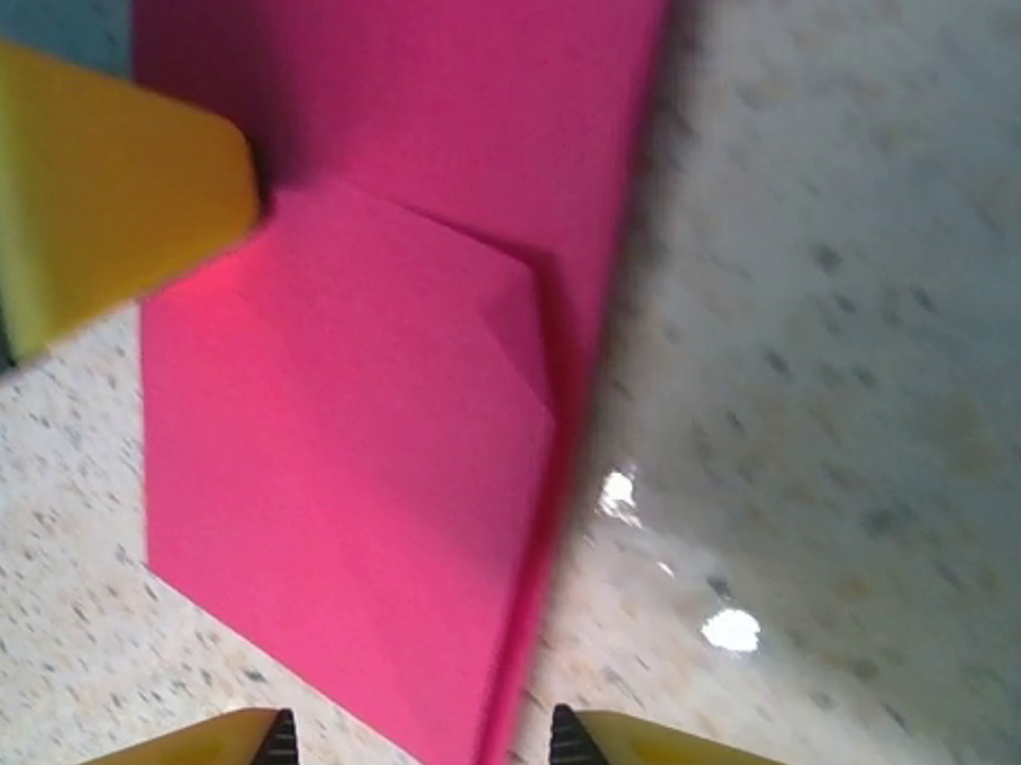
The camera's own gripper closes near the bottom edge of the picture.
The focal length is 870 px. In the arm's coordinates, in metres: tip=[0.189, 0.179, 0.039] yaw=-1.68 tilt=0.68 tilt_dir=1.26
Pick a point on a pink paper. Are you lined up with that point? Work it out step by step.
Pink paper: at (432, 56)
Where the gripper would land, going straight down: (580, 615)
Gap right in the picture ≈ -0.023 m
Gap up in the picture ≈ 0.072 m
Picture right, in the arm's axes = (cos(yaw), sin(yaw)) = (cos(-1.68), sin(-1.68)) = (-0.109, -0.994)
Picture up, in the arm's axes = (-sin(yaw), cos(yaw)) = (0.994, -0.109)
Move = gap right * picture right + gap up * picture up = -0.023 * (-0.109, -0.994) + 0.072 * (0.994, -0.109) = (0.074, 0.015) m
New position = tip + move = (0.189, 0.179) + (0.074, 0.015) = (0.263, 0.194) m
Length of the move = sqrt(0.074^2 + 0.015^2) = 0.076 m
Lined up (within 0.02 m)? 0.076 >= 0.02, so no
